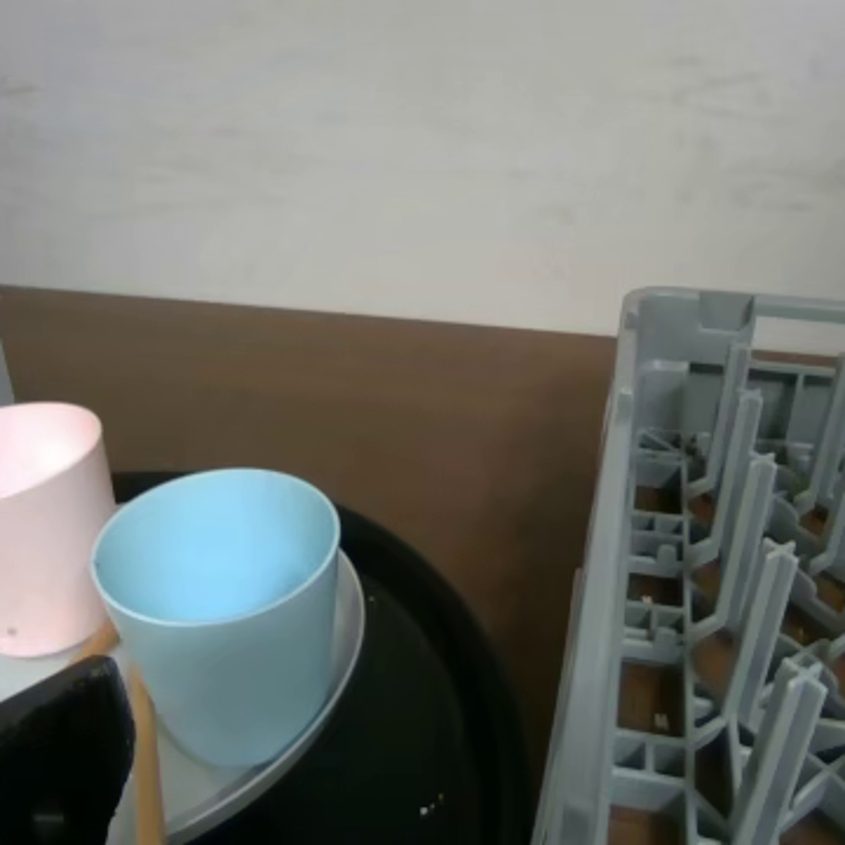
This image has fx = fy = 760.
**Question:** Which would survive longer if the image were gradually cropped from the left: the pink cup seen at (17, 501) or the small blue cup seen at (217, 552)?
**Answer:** the small blue cup

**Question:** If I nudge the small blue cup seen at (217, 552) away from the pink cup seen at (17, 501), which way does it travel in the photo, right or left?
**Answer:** right

